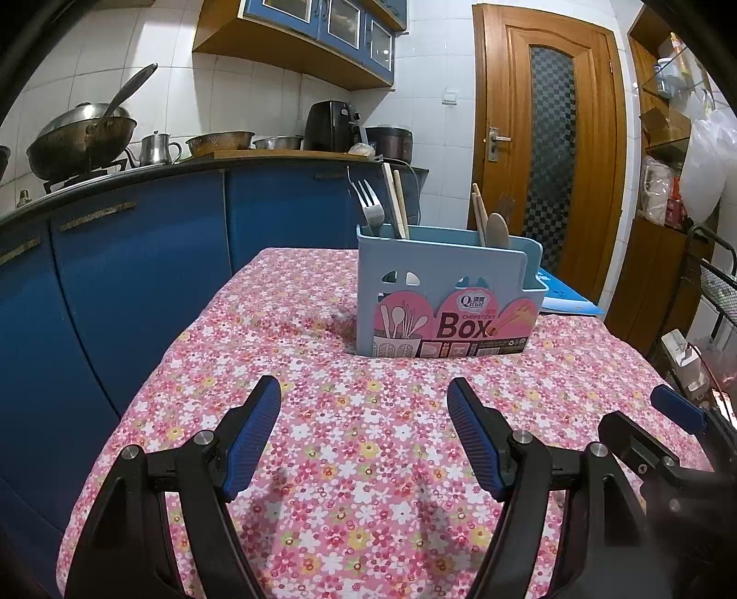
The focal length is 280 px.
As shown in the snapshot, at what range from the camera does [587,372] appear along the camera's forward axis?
0.744 ft

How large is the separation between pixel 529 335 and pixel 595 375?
0.093 m

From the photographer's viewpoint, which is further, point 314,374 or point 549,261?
point 549,261

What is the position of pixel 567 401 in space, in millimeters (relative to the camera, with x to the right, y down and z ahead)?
(176, 83, 194)

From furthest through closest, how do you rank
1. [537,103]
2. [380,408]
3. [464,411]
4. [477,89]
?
1. [477,89]
2. [537,103]
3. [380,408]
4. [464,411]

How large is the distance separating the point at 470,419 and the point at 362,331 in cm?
17.3

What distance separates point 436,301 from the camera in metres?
0.233

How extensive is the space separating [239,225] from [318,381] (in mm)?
494

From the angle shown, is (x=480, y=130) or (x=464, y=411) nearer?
(x=464, y=411)

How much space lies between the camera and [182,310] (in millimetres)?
494

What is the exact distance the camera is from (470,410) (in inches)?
3.53

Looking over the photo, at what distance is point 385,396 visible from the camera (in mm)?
209

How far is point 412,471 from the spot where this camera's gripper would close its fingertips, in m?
0.072

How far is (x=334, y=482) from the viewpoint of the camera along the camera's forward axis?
141 millimetres

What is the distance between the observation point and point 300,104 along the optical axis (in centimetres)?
114.7

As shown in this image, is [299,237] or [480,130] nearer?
[299,237]

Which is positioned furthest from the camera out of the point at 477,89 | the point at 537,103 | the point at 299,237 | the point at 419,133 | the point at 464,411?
the point at 419,133

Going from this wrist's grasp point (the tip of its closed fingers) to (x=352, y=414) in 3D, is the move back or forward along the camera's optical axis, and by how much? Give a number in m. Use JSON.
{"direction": "forward", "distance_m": 0.061}

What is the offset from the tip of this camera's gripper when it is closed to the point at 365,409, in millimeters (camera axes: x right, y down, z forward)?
(-1, 39, 65)

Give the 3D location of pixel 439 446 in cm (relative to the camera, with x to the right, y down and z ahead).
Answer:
(4.7, 9.1, 16.6)

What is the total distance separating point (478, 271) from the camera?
0.220 m

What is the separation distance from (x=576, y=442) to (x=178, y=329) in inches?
25.49

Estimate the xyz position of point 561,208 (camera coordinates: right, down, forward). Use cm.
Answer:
(99.0, -50.4, 113.8)

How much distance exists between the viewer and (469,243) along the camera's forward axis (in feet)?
0.892

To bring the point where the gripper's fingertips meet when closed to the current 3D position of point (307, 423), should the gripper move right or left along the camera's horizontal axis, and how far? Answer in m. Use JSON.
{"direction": "left", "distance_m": 0.041}

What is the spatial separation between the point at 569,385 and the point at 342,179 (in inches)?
33.71

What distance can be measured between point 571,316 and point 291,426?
1.303ft
